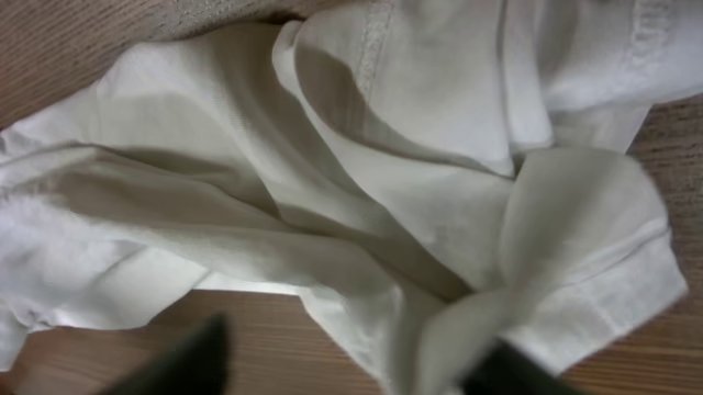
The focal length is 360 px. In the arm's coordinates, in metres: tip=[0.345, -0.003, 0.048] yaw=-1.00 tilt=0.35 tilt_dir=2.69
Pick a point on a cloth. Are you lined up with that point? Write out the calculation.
Cloth: at (359, 159)
Going straight down, the gripper lands at: (380, 237)
Gap right in the picture ≈ -0.007 m
Gap up in the picture ≈ 0.034 m
Picture right, in the arm's axes = (cos(yaw), sin(yaw)) = (cos(-1.00), sin(-1.00)) = (0.540, -0.841)
Picture up, in the arm's axes = (-sin(yaw), cos(yaw)) = (0.841, 0.540)
Move = gap right × picture right + gap up × picture up = -0.007 × (0.540, -0.841) + 0.034 × (0.841, 0.540) = (0.025, 0.024) m
Goal = tip + move = (0.345, -0.003) + (0.025, 0.024) = (0.370, 0.021) m
Length of the move = √(0.025² + 0.024²) = 0.035 m
Lined up (within 0.02 m)? 0.035 ≥ 0.02, so no
